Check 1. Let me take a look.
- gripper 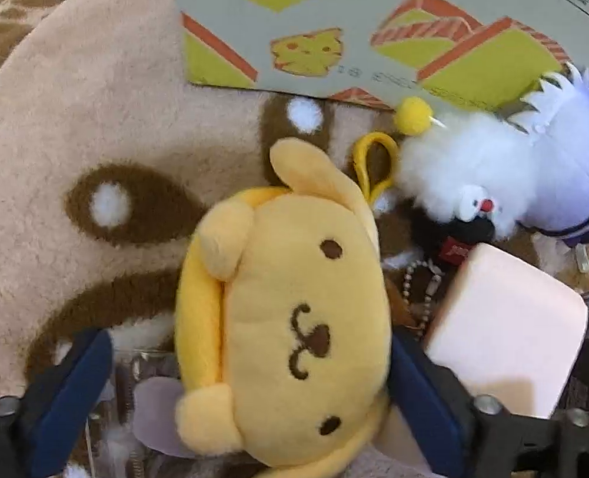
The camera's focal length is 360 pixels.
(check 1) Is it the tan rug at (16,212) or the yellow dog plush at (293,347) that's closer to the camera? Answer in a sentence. Between the tan rug at (16,212) and the yellow dog plush at (293,347), the one closer to the camera is the yellow dog plush.
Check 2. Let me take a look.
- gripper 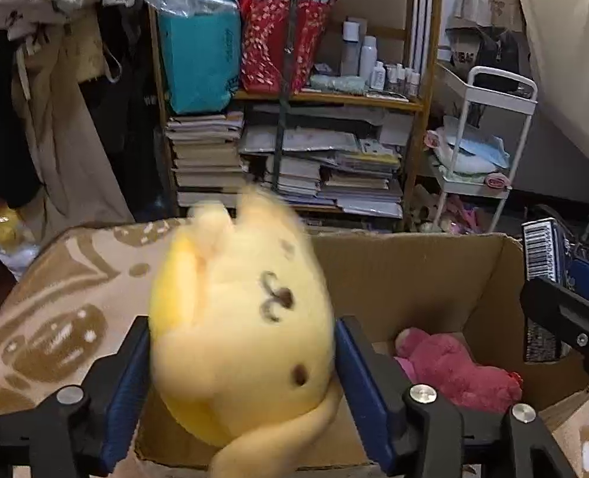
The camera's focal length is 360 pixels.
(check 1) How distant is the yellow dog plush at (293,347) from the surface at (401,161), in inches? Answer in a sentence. From the surface at (401,161) to the yellow dog plush at (293,347) it is 3 inches.
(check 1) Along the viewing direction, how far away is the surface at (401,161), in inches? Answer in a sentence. The depth of the surface at (401,161) is 5 inches.
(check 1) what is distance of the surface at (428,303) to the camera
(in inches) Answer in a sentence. The distance from the camera to the surface at (428,303) is 6 inches.
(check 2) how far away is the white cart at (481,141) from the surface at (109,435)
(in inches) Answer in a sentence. From the surface at (109,435) to the white cart at (481,141) it is 39 inches.
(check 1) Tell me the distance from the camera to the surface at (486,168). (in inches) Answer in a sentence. The photo places the surface at (486,168) at a depth of 5 inches.
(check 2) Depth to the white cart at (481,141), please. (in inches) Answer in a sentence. Measured from the camera, the white cart at (481,141) is 33 inches away.
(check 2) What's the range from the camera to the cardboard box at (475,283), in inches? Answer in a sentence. From where the picture was taken, the cardboard box at (475,283) is about 11 inches away.
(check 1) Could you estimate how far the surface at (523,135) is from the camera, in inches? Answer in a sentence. From the lens, the surface at (523,135) is about 5 inches away.
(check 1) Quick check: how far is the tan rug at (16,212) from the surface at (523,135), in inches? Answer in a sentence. The real-world distance between the tan rug at (16,212) and the surface at (523,135) is approximately 8 inches.
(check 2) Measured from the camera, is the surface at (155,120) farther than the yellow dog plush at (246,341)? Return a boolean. True
